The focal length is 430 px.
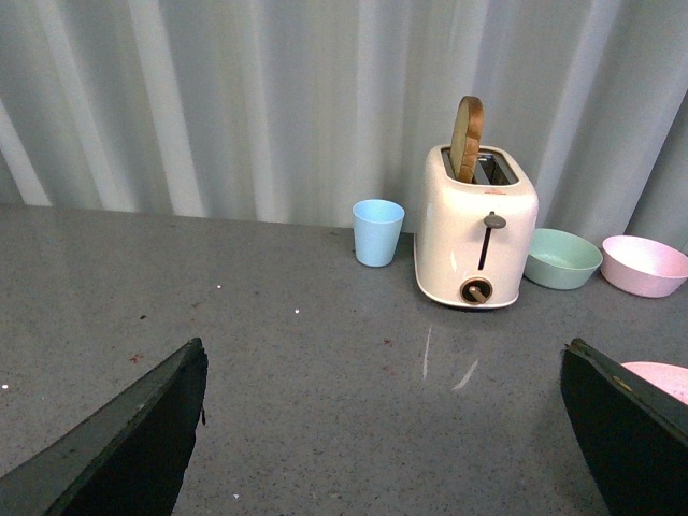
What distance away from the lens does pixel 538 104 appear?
25.19 inches

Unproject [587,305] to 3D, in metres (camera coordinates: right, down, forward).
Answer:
(0.340, 0.058, 0.594)

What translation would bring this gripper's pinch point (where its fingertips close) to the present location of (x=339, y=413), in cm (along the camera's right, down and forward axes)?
(-1.3, 12.7, 32.3)

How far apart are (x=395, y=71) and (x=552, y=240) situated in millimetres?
369

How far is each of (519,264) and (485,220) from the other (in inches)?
3.86

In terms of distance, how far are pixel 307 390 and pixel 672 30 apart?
0.64 meters

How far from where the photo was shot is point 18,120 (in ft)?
2.38

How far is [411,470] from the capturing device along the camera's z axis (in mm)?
374

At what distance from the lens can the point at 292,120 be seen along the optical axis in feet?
2.29

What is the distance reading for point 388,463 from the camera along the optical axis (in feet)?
1.25

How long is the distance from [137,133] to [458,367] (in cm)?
65.4

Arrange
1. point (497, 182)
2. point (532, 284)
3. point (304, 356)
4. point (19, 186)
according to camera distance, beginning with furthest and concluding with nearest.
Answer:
point (19, 186) > point (532, 284) > point (497, 182) > point (304, 356)

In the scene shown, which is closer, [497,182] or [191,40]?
[497,182]

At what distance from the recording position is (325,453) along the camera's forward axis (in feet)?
1.27

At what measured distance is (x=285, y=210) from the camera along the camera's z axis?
30.71 inches

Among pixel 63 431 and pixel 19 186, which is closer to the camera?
pixel 63 431

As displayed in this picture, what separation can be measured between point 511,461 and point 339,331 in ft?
0.77

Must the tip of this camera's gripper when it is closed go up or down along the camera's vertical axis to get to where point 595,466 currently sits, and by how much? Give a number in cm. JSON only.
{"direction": "down", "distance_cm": 2.1}

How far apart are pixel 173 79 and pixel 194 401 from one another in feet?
2.23

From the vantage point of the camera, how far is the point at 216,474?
36.7cm

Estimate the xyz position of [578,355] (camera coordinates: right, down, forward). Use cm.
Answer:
(5.2, 2.0, 9.3)

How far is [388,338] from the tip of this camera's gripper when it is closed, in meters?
0.43

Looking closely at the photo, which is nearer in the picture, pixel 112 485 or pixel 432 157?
pixel 112 485

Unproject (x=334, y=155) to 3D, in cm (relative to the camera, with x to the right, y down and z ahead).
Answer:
(-1.4, -18.1, 71.6)

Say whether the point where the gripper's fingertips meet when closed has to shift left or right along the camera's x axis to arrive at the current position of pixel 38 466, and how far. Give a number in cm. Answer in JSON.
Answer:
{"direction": "left", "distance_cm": 5.3}

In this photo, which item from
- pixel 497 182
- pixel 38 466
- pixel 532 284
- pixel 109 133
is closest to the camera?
pixel 38 466

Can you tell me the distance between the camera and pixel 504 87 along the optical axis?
25.41 inches
